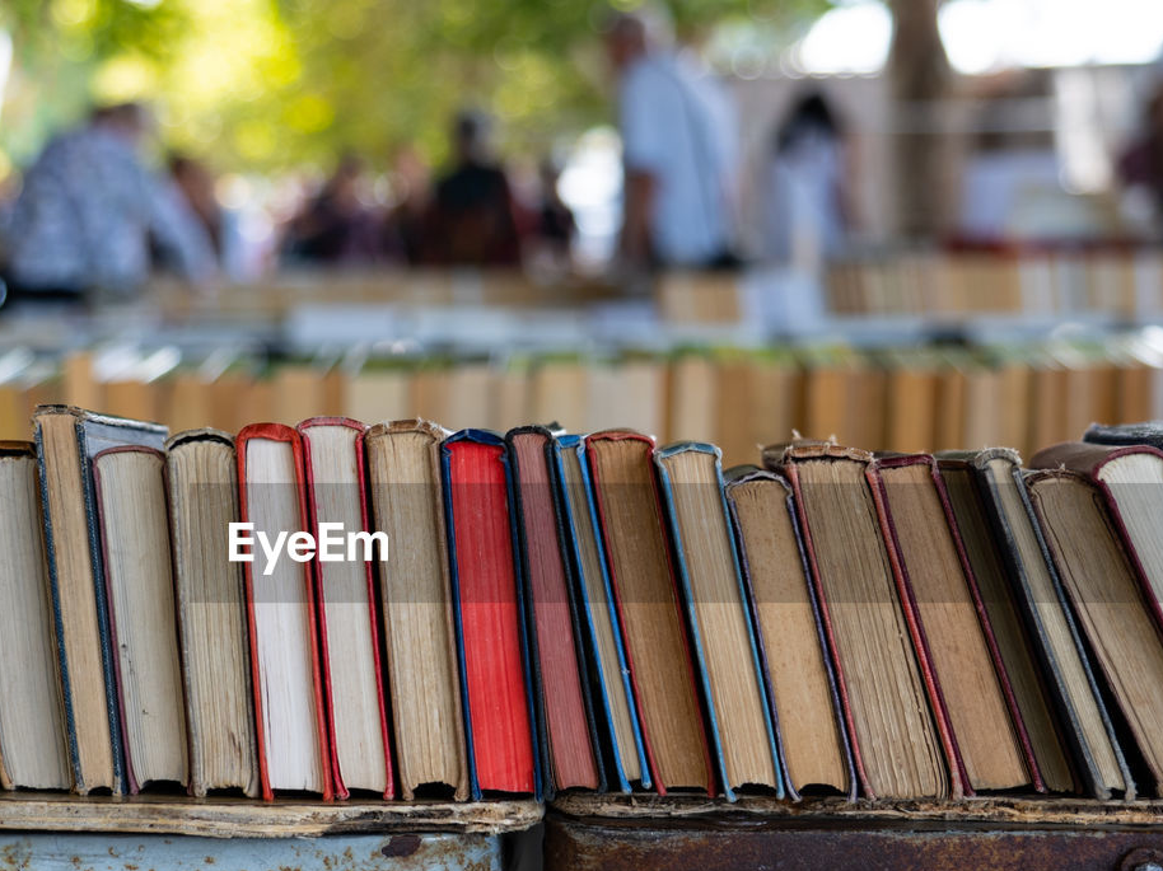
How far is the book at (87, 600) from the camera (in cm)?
192.6
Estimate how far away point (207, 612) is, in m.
1.93
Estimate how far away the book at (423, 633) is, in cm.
192.9
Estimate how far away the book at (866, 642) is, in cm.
194.0
